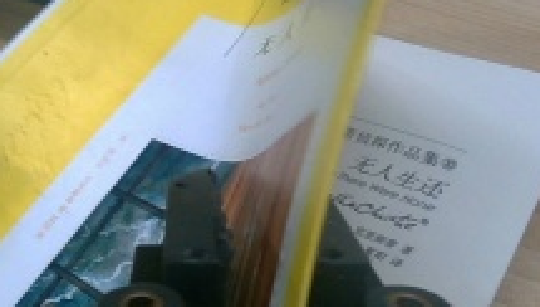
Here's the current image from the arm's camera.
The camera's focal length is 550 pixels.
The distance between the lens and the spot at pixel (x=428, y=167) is 15 cm.
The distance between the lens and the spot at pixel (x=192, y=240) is 8 cm.
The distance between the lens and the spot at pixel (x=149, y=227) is 12 cm.
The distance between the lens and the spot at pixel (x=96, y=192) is 14 cm.
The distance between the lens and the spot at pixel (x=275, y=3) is 18 cm.
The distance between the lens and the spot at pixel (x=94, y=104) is 16 cm.
